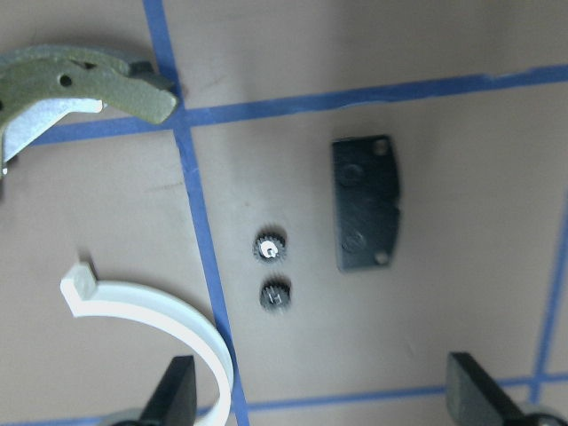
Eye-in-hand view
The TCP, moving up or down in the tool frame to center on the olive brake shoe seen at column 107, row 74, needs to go 120 millimetres up.
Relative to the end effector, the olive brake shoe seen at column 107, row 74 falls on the left.
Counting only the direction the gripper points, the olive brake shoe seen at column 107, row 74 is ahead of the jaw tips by 55 millimetres.
